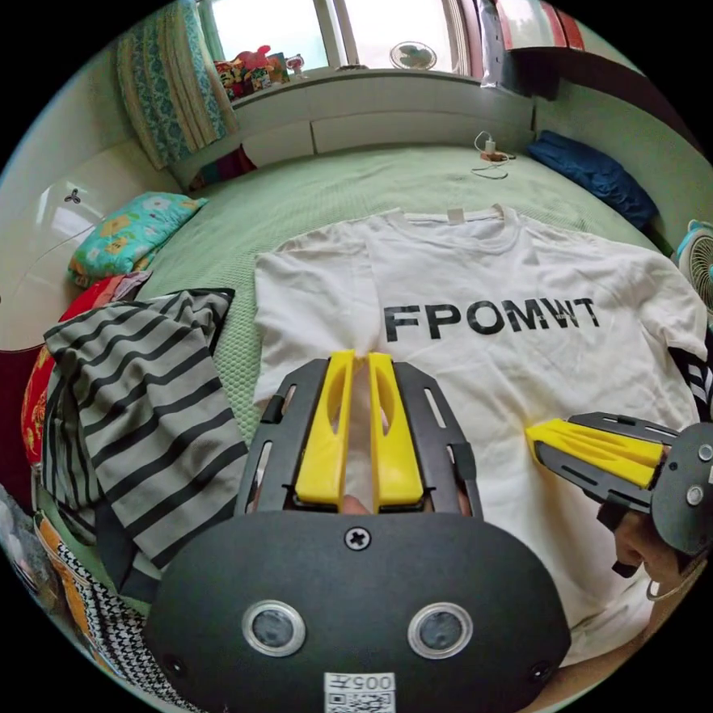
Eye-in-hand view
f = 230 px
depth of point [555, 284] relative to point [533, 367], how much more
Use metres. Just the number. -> 0.043
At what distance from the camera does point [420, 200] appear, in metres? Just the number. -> 0.404
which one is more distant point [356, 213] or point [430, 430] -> point [356, 213]
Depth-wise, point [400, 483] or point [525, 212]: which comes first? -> point [400, 483]
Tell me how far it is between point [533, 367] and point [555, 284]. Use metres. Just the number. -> 0.149
